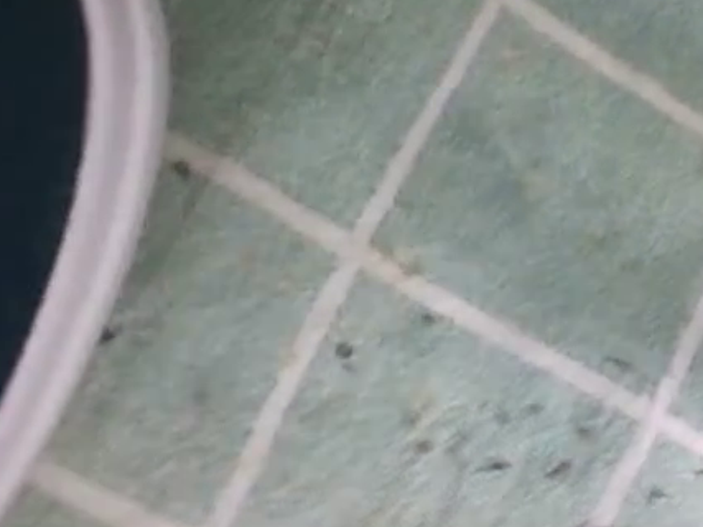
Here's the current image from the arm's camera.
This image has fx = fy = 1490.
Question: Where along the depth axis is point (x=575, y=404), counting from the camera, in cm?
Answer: Around 20.1 cm.

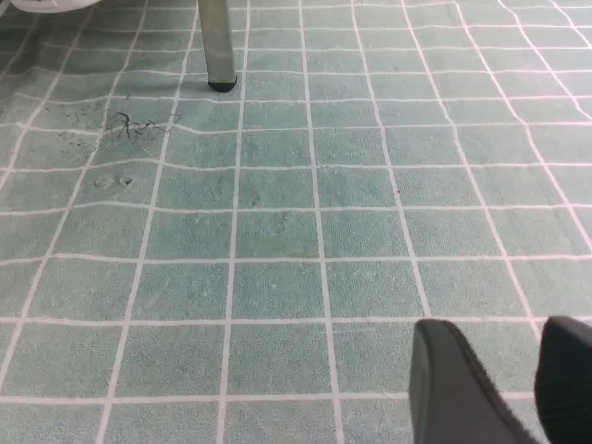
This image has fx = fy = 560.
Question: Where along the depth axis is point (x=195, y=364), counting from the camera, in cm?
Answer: Around 24.4 cm.

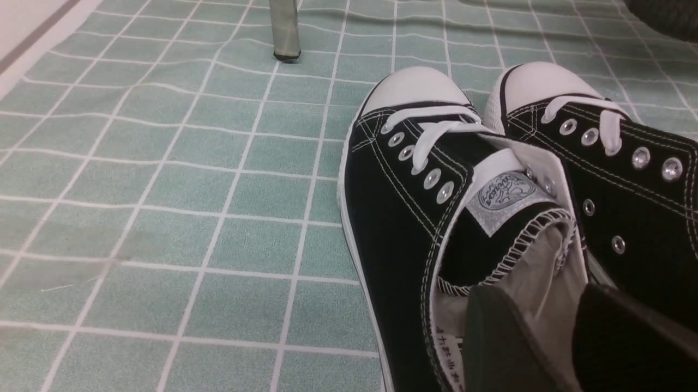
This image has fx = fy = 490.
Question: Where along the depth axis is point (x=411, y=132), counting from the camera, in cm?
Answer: Around 25.4 cm.

